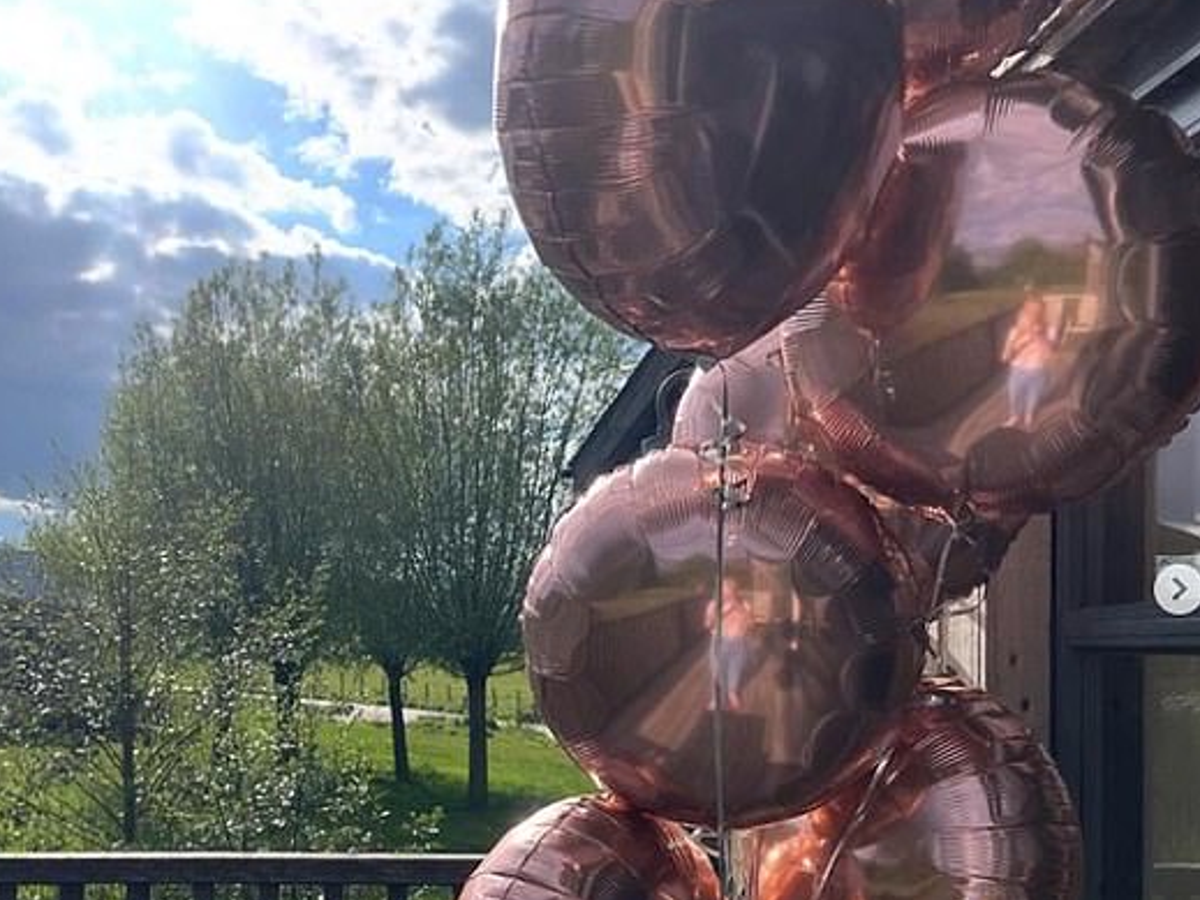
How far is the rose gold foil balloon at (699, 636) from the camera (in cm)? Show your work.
Endpoints: (522, 636), (924, 638)
Physical size ≈ 28.9 cm
Size in pixels = √((924 - 522)² + (638 - 636)²) = 402 px
Focal length ≈ 1290 px
Depth = focal length × physical size / size in pixels = 1290 × 28.9 / 402 = 92.7 cm
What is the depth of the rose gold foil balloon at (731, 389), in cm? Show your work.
Endpoints: (675, 412), (792, 412)
Physical size ≈ 10.9 cm
Size in pixels = 792 - 675 = 117 px
Depth = focal length × physical size / size in pixels = 1290 × 10.9 / 117 = 120.2 cm
